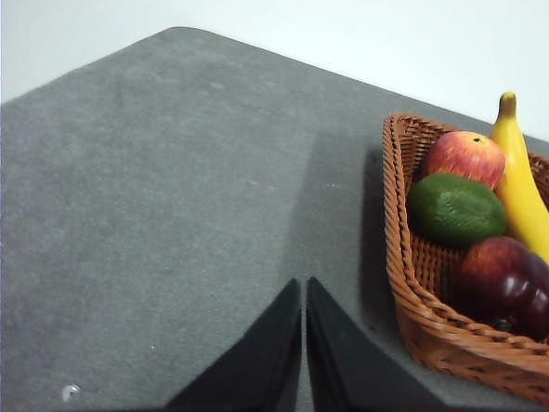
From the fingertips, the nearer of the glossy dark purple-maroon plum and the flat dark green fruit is the glossy dark purple-maroon plum.
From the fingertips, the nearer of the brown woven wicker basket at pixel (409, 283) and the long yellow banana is the brown woven wicker basket.
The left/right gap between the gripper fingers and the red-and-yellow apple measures 14.0 cm to the right.
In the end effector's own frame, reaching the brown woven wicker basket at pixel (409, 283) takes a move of 5.4 cm to the right, 5.4 cm down and 8.7 cm forward.
